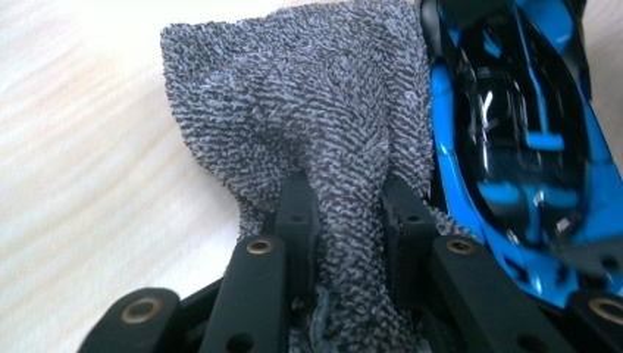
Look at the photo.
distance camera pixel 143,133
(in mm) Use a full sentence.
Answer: In camera coordinates, pixel 143,133 has a depth of 132 millimetres.
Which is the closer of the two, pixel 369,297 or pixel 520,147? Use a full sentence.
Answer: Between pixel 369,297 and pixel 520,147, the one that comes first in depth is pixel 369,297.
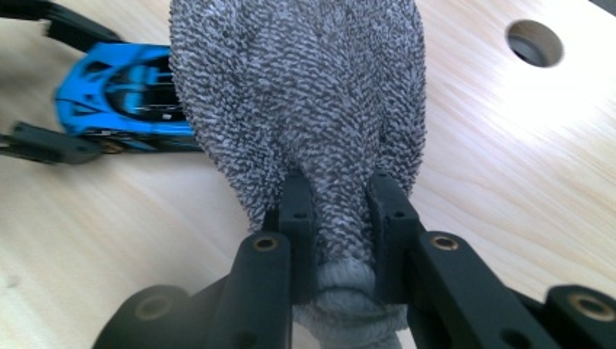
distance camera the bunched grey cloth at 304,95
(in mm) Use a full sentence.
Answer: In camera coordinates, the bunched grey cloth at 304,95 has a depth of 93 millimetres.
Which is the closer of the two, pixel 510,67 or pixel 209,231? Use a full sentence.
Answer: Between pixel 510,67 and pixel 209,231, the one that comes first in depth is pixel 209,231.
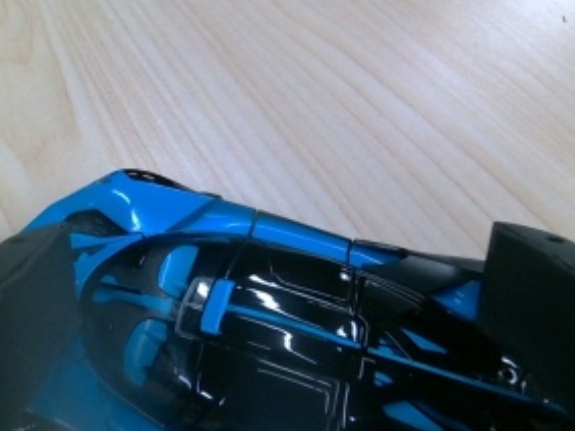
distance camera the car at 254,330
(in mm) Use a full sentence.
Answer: In camera coordinates, the car at 254,330 has a depth of 82 millimetres.
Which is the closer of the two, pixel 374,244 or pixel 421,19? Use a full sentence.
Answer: Between pixel 374,244 and pixel 421,19, the one that comes first in depth is pixel 374,244.
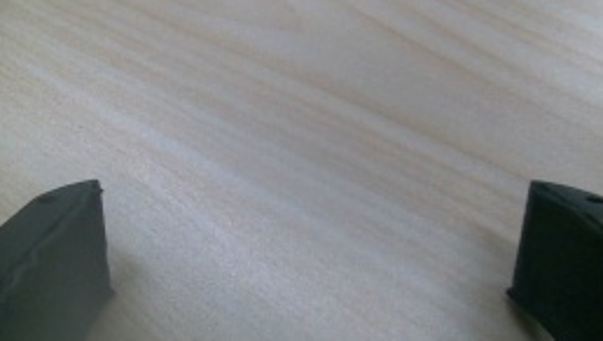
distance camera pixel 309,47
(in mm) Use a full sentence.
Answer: In camera coordinates, pixel 309,47 has a depth of 132 millimetres.
